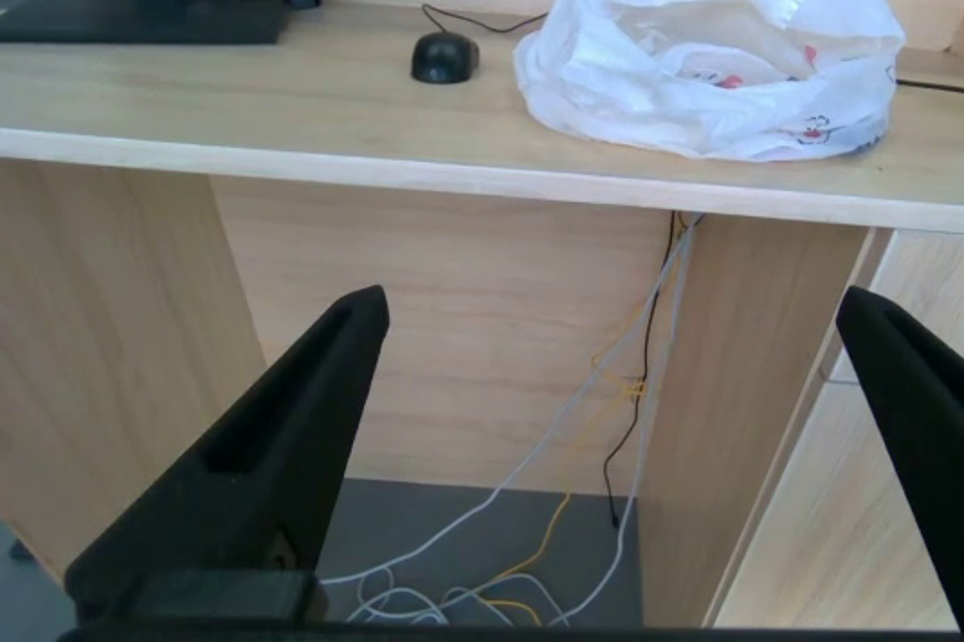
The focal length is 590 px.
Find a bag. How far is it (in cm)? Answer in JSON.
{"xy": [709, 65], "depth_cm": 57.3}
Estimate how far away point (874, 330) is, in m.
0.119
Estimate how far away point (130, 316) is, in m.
0.796
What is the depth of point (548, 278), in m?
0.996
